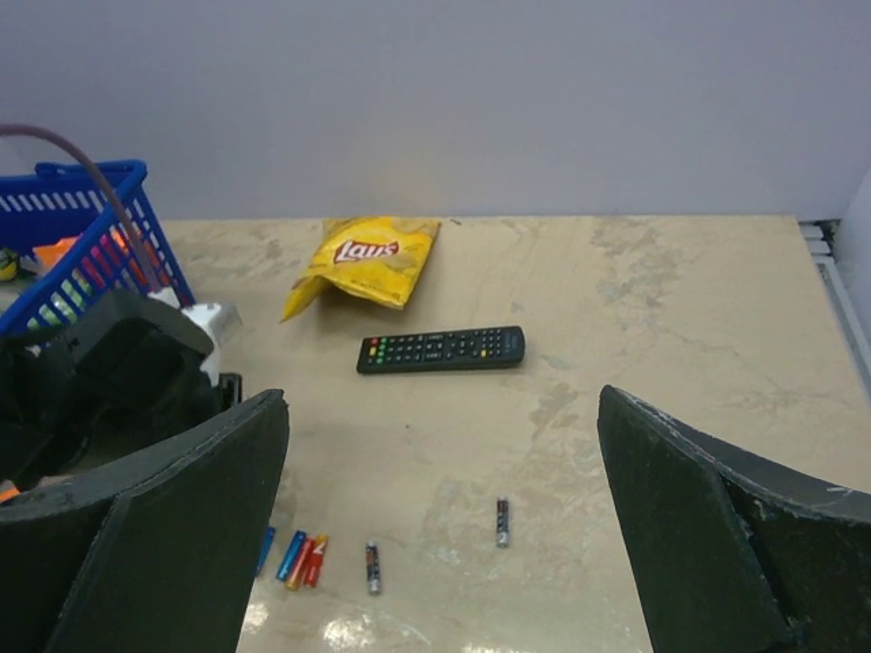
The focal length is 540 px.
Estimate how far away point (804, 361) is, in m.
0.532
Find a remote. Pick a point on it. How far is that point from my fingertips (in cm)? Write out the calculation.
Where the fingertips would meet: pixel (441, 399), depth ~ 14.9 cm
Remote: pixel (494, 347), depth ~ 57.0 cm
Ahead = object depth - fingertip depth = 57.0 - 14.9 = 42.1 cm
Right of the fingertips ~ 5.3 cm
Down from the fingertips ~ -0.4 cm
Distance = sqrt(ahead**2 + right**2 + down**2) = sqrt(42.1**2 + 5.3**2 + (-0.4)**2) = 42.4 cm
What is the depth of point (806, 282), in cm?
59.8
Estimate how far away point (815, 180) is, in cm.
63.9
